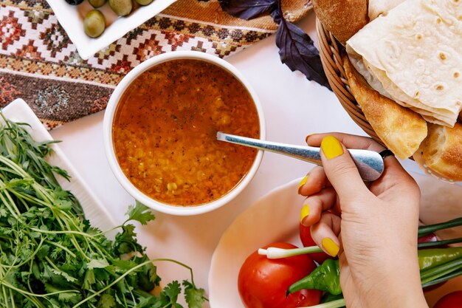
(1) What's the depth to the white ceramic bowl at <110, 141>?
A) 115.2 centimetres
B) 69.4 centimetres
C) 25.2 centimetres
D) 41.8 centimetres
Solution: B) 69.4 centimetres
(2) How far off is the bread slice at <387, 116> from whoever took this picture?
A) 62.6 centimetres
B) 270.6 centimetres
C) 30.1 centimetres
D) 130.2 centimetres
Solution: A) 62.6 centimetres
(3) Tell me if the bowl of soup at <183, 132> is beyond 170 centimetres from the camera.
A) Yes
B) No
Solution: B) No
(4) point <343, 175> further from lens than point <33, 72>
A) Yes
B) No
Solution: B) No
(5) Quick one: depth of the metal spoon?
A) 65.6 centimetres
B) 112.9 centimetres
C) 38.1 centimetres
Solution: A) 65.6 centimetres
